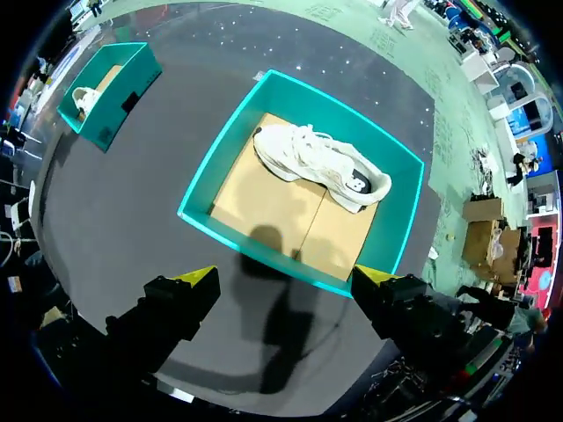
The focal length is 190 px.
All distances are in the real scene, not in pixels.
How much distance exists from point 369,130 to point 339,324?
1.524ft

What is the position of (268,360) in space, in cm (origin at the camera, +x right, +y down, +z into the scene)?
(-4.4, 41.4, 35.8)

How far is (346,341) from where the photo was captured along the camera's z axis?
1.283ft

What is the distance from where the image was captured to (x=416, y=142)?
142.9 centimetres

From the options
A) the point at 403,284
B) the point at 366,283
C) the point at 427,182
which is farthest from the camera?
the point at 427,182

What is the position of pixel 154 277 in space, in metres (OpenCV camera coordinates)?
(-0.316, 0.181, 0.342)

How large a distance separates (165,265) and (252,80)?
1.710ft

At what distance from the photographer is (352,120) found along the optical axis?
1.033ft

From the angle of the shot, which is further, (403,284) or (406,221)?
(406,221)

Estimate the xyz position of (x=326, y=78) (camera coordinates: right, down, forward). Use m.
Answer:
(0.357, -1.071, 1.334)

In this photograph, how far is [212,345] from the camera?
0.342 metres

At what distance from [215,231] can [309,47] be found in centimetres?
178.4

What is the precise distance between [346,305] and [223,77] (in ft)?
2.260

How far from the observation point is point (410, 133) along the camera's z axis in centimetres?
143.0

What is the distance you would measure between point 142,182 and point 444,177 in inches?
92.39

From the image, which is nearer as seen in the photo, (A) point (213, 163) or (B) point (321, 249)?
(A) point (213, 163)

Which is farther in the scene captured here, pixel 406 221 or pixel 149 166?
pixel 149 166

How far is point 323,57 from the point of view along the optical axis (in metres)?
1.312

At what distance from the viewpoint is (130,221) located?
0.345 m

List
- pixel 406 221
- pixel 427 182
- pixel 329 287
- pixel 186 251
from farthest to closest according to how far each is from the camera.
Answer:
1. pixel 427 182
2. pixel 186 251
3. pixel 406 221
4. pixel 329 287

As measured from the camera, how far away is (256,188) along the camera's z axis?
0.391 meters

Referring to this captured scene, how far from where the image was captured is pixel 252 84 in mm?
424

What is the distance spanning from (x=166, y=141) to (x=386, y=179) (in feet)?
1.635
